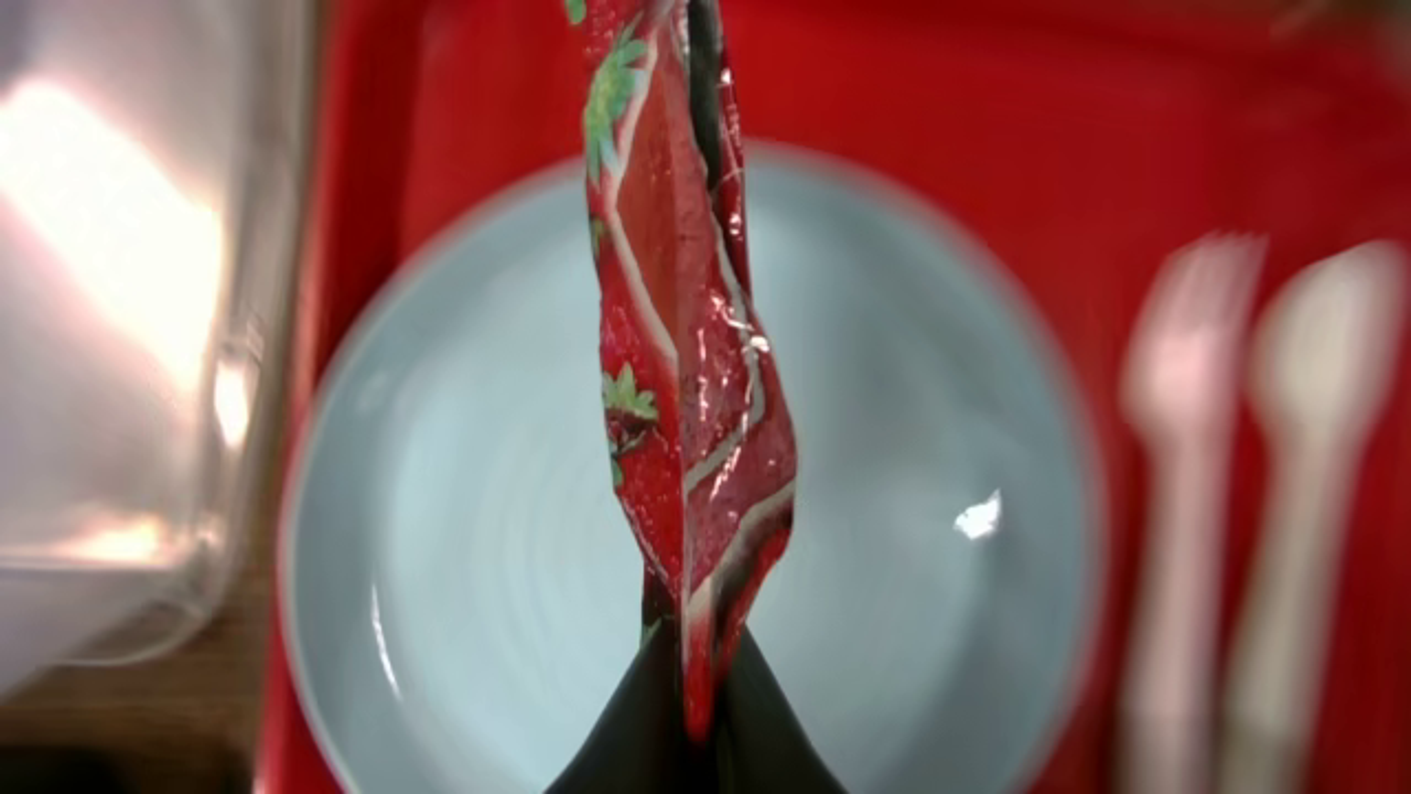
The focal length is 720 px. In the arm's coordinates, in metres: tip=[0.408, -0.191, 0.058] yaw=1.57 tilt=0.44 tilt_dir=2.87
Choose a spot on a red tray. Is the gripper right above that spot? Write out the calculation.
Red tray: at (1105, 131)
Spot straight below the gripper: (669, 543)
Gap right in the picture ≈ 0.102 m
Gap up in the picture ≈ 0.095 m
Picture right, in the arm's axes = (cos(yaw), sin(yaw)) = (cos(1.57), sin(1.57)) = (0.001, 1.000)
Picture up, in the arm's axes = (-sin(yaw), cos(yaw)) = (-1.000, 0.001)
Move = gap right · picture right + gap up · picture up = 0.102 · (0.001, 1.000) + 0.095 · (-1.000, 0.001) = (-0.095, 0.102) m
New position = tip + move = (0.408, -0.191) + (-0.095, 0.102) = (0.313, -0.089) m
Distance to move = √((-0.095)² + 0.102²) = 0.139 m
Lined up (within 0.02 m)? 0.139 ≥ 0.02, so no
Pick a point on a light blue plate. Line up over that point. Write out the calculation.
Light blue plate: at (464, 563)
Spot straight below the gripper: (669, 543)
Gap right in the picture ≈ -0.044 m
Gap up in the picture ≈ -0.003 m
Picture right, in the arm's axes = (cos(yaw), sin(yaw)) = (cos(1.57), sin(1.57)) = (0.001, 1.000)
Picture up, in the arm's axes = (-sin(yaw), cos(yaw)) = (-1.000, 0.001)
Move = gap right · picture right + gap up · picture up = -0.044 · (0.001, 1.000) + (-0.003) · (-1.000, 0.001) = (0.003, -0.044) m
New position = tip + move = (0.408, -0.191) + (0.003, -0.044) = (0.411, -0.235) m
Distance to move = √(0.003² + (-0.044)²) = 0.044 m
Already lined up (within 0.02 m)? 0.044 ≥ 0.02, so no
